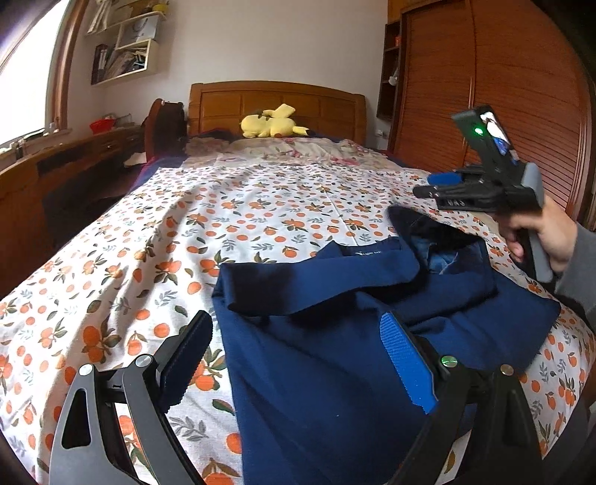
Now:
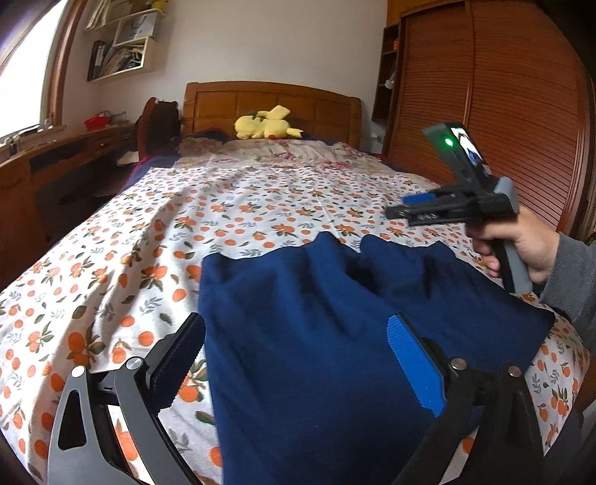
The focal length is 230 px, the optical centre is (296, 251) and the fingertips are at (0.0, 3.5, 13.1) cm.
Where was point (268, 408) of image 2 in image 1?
[284, 393]
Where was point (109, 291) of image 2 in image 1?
[124, 286]
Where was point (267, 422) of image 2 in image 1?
[284, 407]
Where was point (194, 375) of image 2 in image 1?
[210, 364]
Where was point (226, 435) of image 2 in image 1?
[244, 419]
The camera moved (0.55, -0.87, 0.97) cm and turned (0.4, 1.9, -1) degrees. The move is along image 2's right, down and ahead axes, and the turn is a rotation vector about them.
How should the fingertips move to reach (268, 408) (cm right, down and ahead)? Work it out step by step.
Match in image 1: (284, 393)
Lens distortion: too large to triangulate
Estimated depth ≈ 14.3 cm
Right of the camera ≈ -2.2 cm
Down from the camera ≈ 11.9 cm
Offset = (right, down, depth) − fingertips = (-2.2, 11.9, 14.3) − (0.0, 3.5, 13.1) = (-2.2, 8.4, 1.2) cm
Between the fingers? no
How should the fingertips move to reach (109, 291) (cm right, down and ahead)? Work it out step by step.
Match in image 1: (124, 286)
Lens distortion: too large to triangulate
Estimated depth ≈ 22.2 cm
Right of the camera ≈ -24.5 cm
Down from the camera ≈ 5.3 cm
Offset = (right, down, depth) − fingertips = (-24.5, 5.3, 22.2) − (0.0, 3.5, 13.1) = (-24.5, 1.8, 9.1) cm
Between the fingers? no
